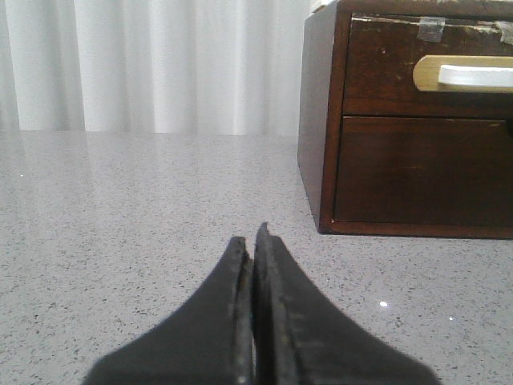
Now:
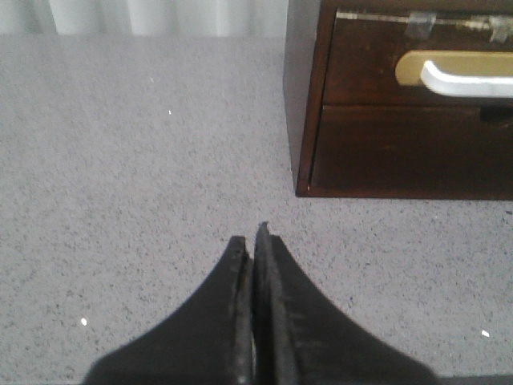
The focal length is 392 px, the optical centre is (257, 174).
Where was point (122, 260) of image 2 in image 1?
[120, 279]
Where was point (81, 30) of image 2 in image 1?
[108, 128]
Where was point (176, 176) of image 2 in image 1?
[188, 217]
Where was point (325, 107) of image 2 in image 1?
[345, 117]
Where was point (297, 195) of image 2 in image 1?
[320, 232]
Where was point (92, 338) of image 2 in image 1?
[71, 348]
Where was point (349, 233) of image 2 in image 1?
[383, 261]
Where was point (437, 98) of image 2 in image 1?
[458, 106]
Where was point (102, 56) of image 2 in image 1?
[124, 144]
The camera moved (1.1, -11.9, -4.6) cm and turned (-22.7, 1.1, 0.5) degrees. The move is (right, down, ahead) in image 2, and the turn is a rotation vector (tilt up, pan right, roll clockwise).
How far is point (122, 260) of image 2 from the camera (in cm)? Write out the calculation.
Same point in image 1: (120, 279)
Lens distortion: small
Without the rotation = (120, 279) rotated by (22.7, -1.1, -0.5) degrees = (115, 122)
Disparity in y = 122 - 260 = -138 px
Pixels from centre = 122 - 174 = -52 px
Depth = (focal length · move down - pixels from centre · move ahead) / disparity = (392 · (-11.9) - (-52) · (-4.6)) / (-138) = (-4664.8 - 239.2) / (-138) = -4904 / (-138) = 35.5 cm
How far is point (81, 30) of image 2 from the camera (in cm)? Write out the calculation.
Same point in image 1: (108, 128)
Lens distortion: small
Without the rotation = (108, 128) rotated by (22.7, -1.1, -0.5) degrees = (76, -46)
Disparity in y = -46 - 30 = -76 px
Pixels from centre = -46 - 174 = -220 px
Depth = (focal length · move down - pixels from centre · move ahead) / disparity = (392 · (-11.9) - (-220) · (-4.6)) / (-76) = (-4664.8 - 1012) / (-76) = -5676.8 / (-76) = 74.7 cm
